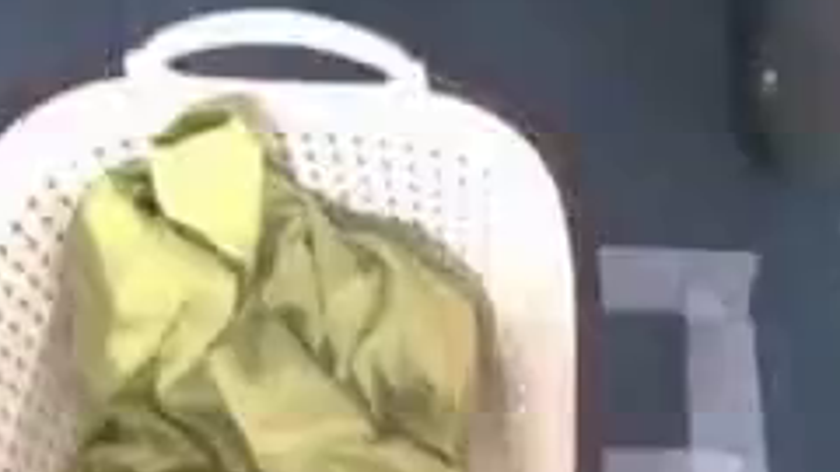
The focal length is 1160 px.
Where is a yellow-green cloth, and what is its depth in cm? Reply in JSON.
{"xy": [278, 319], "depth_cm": 56.7}
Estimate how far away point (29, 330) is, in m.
0.549
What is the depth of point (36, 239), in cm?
53.9
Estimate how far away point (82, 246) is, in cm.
55.1
